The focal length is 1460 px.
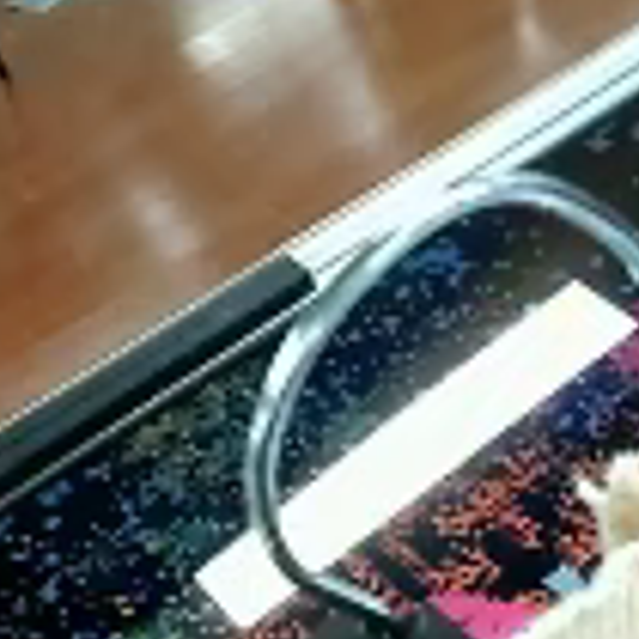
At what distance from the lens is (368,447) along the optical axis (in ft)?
3.02

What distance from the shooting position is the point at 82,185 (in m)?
2.43

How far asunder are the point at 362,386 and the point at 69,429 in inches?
7.70

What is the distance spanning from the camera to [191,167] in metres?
2.39

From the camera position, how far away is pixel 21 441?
962 mm

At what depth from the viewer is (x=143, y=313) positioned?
2104 mm

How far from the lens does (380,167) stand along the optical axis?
2.25 metres

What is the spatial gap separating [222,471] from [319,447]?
6.4cm

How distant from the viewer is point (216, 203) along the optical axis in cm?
228.7

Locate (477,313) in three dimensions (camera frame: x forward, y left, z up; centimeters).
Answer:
(99.8, -10.8, 0.4)

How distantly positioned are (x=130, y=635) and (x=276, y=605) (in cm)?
8.8

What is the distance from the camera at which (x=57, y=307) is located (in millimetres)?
2167

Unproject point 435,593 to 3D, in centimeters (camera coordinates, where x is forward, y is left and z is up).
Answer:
(81.7, -6.5, -15.5)

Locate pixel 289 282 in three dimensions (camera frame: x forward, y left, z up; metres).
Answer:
(1.028, 0.021, 0.025)

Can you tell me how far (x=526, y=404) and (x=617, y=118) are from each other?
0.32 meters

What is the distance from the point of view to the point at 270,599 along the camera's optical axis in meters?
0.83

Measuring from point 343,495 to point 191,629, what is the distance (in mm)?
128

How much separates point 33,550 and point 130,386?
13.2 centimetres
